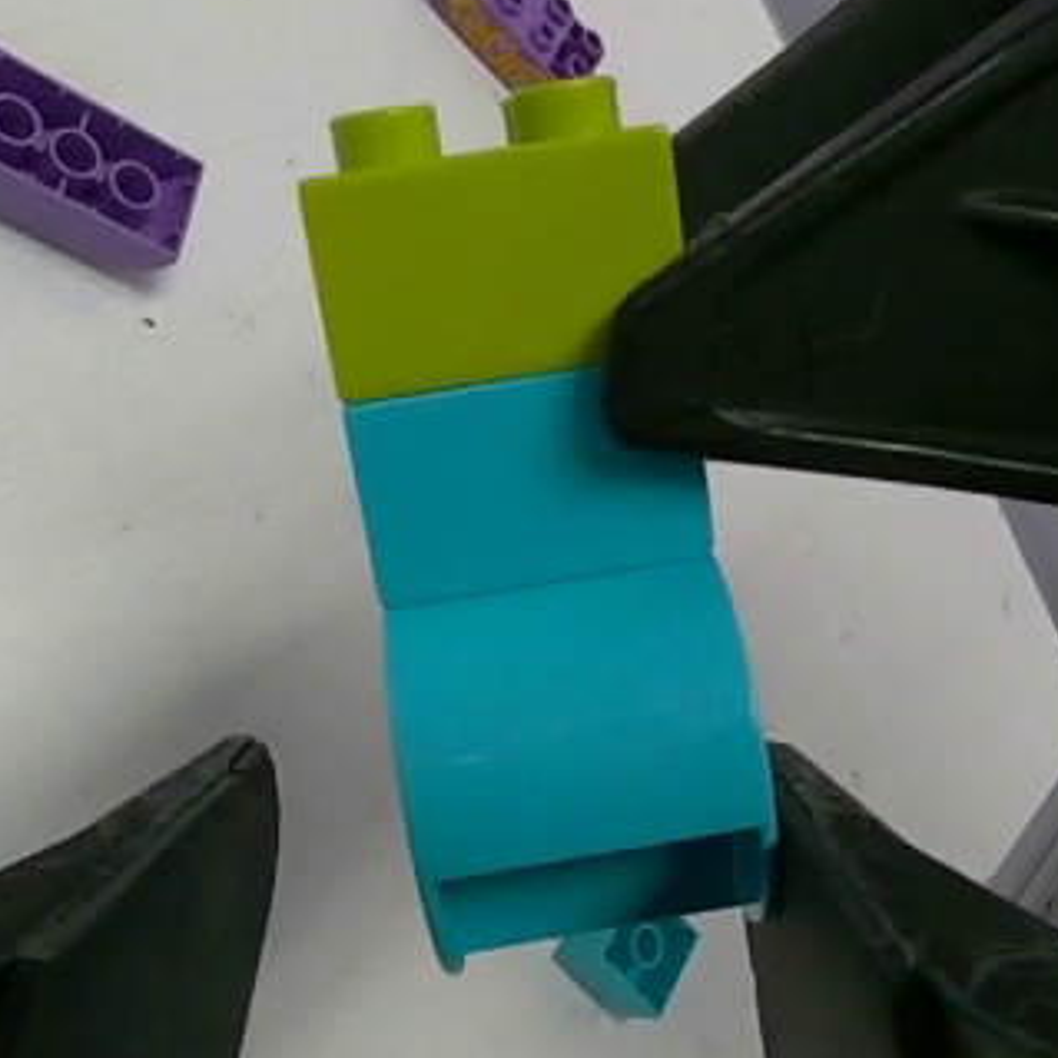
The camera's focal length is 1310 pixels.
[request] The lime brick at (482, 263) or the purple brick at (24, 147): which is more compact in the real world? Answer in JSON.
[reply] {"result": "lime brick"}
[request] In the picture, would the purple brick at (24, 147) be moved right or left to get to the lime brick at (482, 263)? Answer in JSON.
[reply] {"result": "right"}
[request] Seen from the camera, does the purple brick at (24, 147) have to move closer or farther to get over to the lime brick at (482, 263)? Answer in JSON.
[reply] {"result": "closer"}
